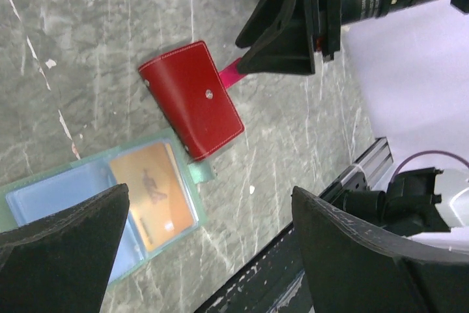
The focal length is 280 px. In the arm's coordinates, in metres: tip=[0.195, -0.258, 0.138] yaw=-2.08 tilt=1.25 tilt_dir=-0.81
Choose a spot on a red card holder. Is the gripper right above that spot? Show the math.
Red card holder: pixel (180, 75)
Where the gripper would land: (116, 204)
Error right in the picture ~ 0.034 m
Error up in the picture ~ 0.121 m
Picture right, in the arm's axes = (cos(yaw), sin(yaw)) = (cos(-2.08), sin(-2.08)) = (-0.487, -0.873)
Picture up, in the arm's axes = (-sin(yaw), cos(yaw)) = (0.873, -0.487)
Move = error right * picture right + error up * picture up = 0.034 * (-0.487, -0.873) + 0.121 * (0.873, -0.487) = (0.089, -0.089) m
Target = tip + move = (0.195, -0.258) + (0.089, -0.089) = (0.284, -0.347) m
Distance to move = sqrt(0.089**2 + (-0.089)**2) = 0.126 m
Lined up (within 0.02 m)? 0.126 >= 0.02, so no
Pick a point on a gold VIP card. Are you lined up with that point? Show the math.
Gold VIP card: pixel (145, 169)
Where the gripper would land: (116, 204)
Error right in the picture ~ 0.019 m
Error up in the picture ~ 0.031 m
Picture right, in the arm's axes = (cos(yaw), sin(yaw)) = (cos(-2.08), sin(-2.08)) = (-0.487, -0.873)
Picture up, in the arm's axes = (-sin(yaw), cos(yaw)) = (0.873, -0.487)
Move = error right * picture right + error up * picture up = 0.019 * (-0.487, -0.873) + 0.031 * (0.873, -0.487) = (0.018, -0.032) m
Target = tip + move = (0.195, -0.258) + (0.018, -0.032) = (0.213, -0.290) m
Distance to move = sqrt(0.018**2 + (-0.032)**2) = 0.037 m
Lined up (within 0.02 m)? 0.037 >= 0.02, so no
